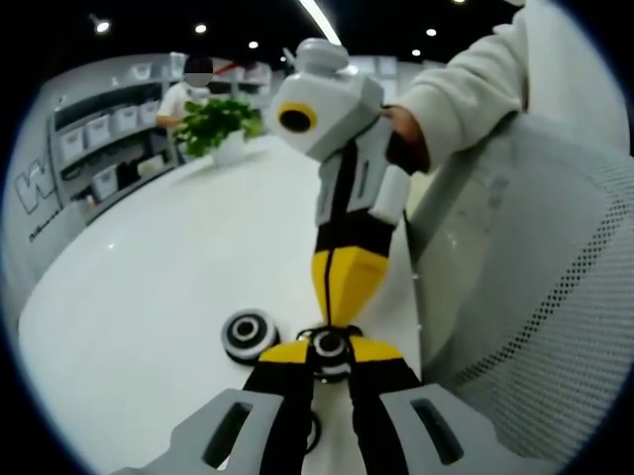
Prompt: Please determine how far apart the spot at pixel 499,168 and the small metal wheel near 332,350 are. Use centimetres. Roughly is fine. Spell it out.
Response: Twenty-two centimetres

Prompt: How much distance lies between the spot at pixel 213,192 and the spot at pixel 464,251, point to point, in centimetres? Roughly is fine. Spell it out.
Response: Fifty-two centimetres

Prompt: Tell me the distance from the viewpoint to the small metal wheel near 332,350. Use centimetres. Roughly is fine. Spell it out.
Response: Twelve centimetres

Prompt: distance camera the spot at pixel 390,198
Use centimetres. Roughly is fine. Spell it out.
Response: Eleven centimetres

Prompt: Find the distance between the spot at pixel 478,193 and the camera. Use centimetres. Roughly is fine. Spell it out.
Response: Eighteen centimetres

